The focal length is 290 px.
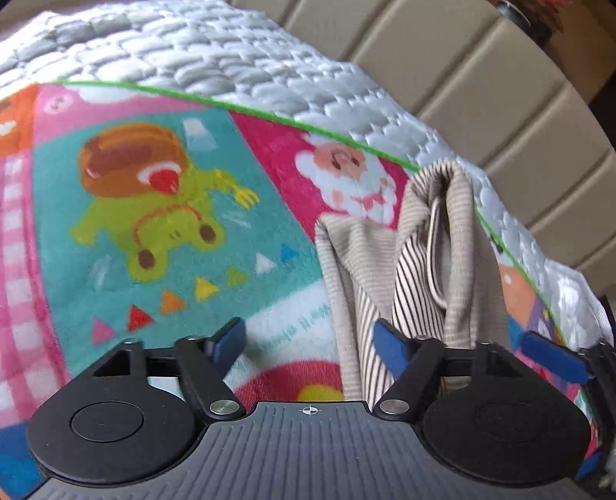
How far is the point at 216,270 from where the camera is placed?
175 mm

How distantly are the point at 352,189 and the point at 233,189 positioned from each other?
4.80 inches

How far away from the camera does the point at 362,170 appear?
30.4 cm

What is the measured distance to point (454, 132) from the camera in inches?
20.10

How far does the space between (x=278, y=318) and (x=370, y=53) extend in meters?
0.58

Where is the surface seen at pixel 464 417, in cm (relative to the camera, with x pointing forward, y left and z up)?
(5.2, -3.7, -3.8)

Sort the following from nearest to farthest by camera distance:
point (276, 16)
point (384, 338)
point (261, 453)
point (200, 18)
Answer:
point (261, 453), point (384, 338), point (200, 18), point (276, 16)

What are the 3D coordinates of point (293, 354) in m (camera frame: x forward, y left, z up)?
(0.170, 0.010, -0.062)

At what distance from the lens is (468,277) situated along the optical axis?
12.8cm

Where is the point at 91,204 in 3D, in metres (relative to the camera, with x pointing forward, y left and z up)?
(0.150, 0.144, 0.033)

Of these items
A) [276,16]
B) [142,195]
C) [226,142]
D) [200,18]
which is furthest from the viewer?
[276,16]

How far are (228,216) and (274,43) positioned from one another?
0.44 meters

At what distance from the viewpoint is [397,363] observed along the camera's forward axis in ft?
0.34

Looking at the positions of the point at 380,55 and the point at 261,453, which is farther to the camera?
the point at 380,55

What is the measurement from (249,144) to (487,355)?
0.24 m

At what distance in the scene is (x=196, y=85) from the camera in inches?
10.55

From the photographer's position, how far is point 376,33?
1.493 ft

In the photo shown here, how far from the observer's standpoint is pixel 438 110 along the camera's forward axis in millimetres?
500

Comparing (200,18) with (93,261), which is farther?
(200,18)

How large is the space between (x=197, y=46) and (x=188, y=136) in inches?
9.09

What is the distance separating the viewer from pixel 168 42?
29.8cm

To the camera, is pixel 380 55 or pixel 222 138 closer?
pixel 222 138
